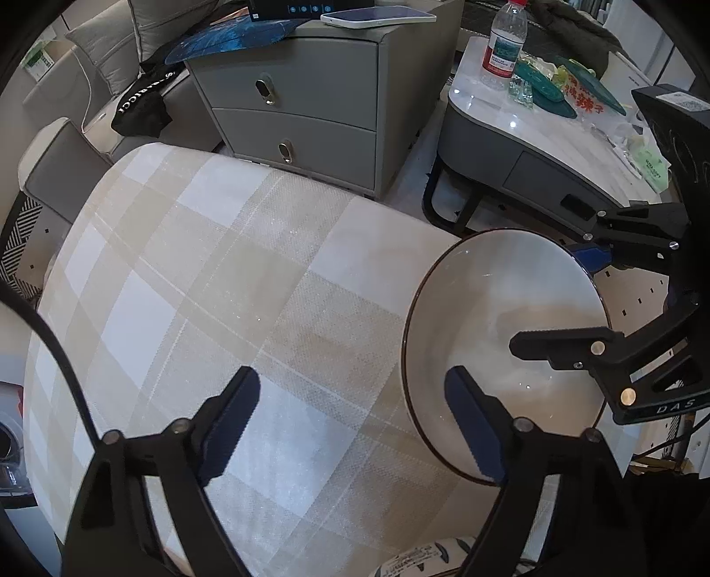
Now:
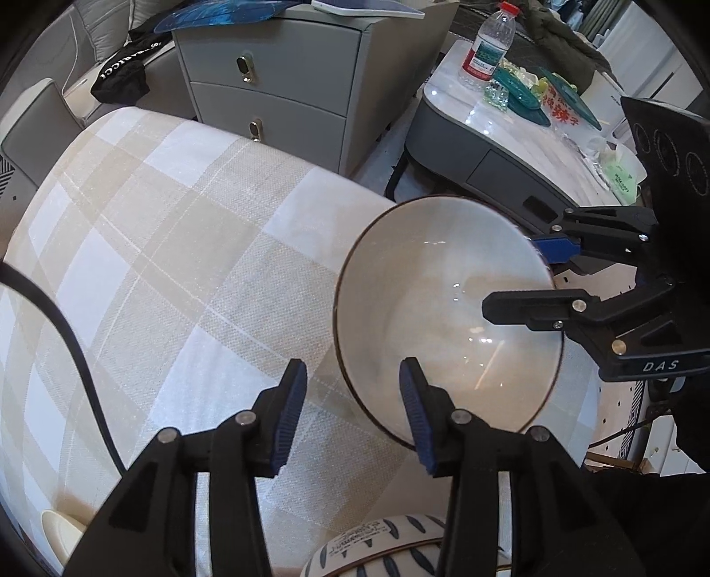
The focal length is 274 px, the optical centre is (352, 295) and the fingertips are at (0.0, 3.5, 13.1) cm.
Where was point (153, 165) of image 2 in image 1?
[186, 205]
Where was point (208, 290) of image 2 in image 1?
[259, 334]
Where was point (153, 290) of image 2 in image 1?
[203, 334]
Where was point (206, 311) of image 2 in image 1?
[259, 354]
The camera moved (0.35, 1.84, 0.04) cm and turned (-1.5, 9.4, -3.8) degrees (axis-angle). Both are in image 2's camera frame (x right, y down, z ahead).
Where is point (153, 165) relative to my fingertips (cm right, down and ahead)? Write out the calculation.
In image 1: (186, 205)
Lens distortion: too large to triangulate
Depth by eye ≈ 17.0 cm
Right of the camera ≈ -17.3 cm
Down from the camera ≈ -11.3 cm
From the fingertips = (right, down, depth) − fingertips = (-17.3, -11.3, 17.0) − (0.0, 3.5, 13.1) = (-17.3, -14.8, 3.9) cm
Between the fingers? no
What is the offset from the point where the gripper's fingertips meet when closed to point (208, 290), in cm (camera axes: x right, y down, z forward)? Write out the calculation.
In image 1: (259, 334)
Lens distortion: large, but it mostly cancels out here
With the camera's turn undone = (259, 334) rotated by (1.5, -9.4, 3.8) degrees = (203, 321)
Disparity in y = 321 − 290 = 31 px
Pixels from centre = 321 − 295 = 26 px
Depth = (focal length × move down − pixels from centre × move ahead) ÷ disparity = (274 × 1.84 − 26 × 0.04) ÷ 31 = (504.16 − 1.04) ÷ 31 = 503.12 ÷ 31 = 16.2 cm
Right of the camera ≈ -9.5 cm
Down from the camera ≈ -0.3 cm
From the fingertips = (right, down, depth) − fingertips = (-9.5, -0.3, 16.2) − (0.0, 3.5, 13.1) = (-9.5, -3.8, 3.1) cm
Between the fingers? no
